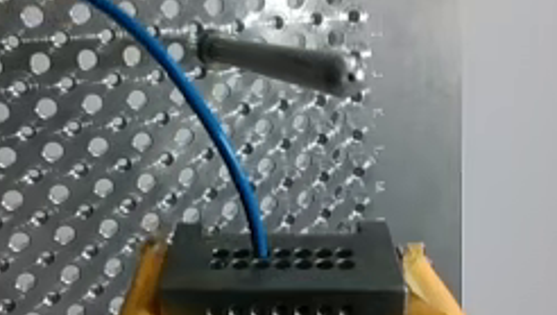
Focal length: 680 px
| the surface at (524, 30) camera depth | 38.4 cm. |
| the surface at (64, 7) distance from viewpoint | 29.9 cm. |
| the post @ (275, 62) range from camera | 22.3 cm. |
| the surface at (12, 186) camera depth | 30.7 cm. |
